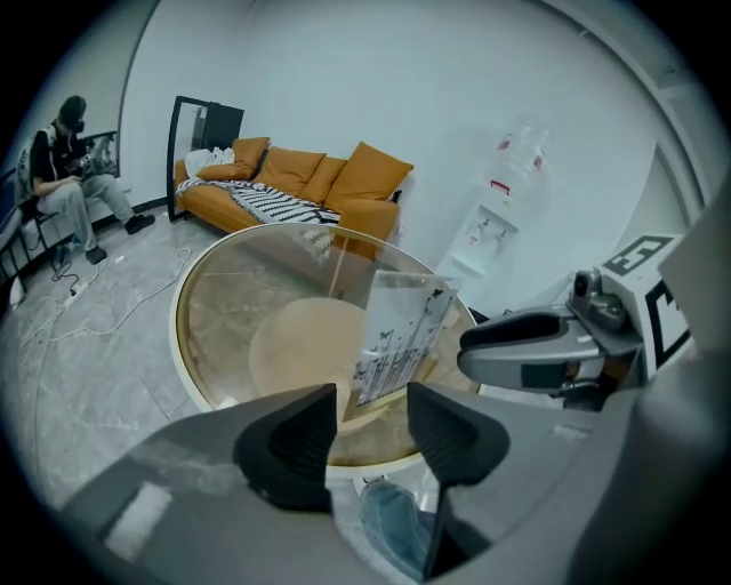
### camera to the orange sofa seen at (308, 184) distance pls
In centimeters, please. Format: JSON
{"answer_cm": 90.5}

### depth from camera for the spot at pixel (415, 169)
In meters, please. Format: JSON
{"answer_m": 0.875}

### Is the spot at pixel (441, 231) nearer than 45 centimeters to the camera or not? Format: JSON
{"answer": false}

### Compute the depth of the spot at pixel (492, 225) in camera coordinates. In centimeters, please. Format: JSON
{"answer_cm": 66.3}

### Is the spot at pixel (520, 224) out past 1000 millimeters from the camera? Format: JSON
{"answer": false}

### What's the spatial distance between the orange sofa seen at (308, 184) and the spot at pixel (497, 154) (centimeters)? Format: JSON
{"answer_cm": 102.6}

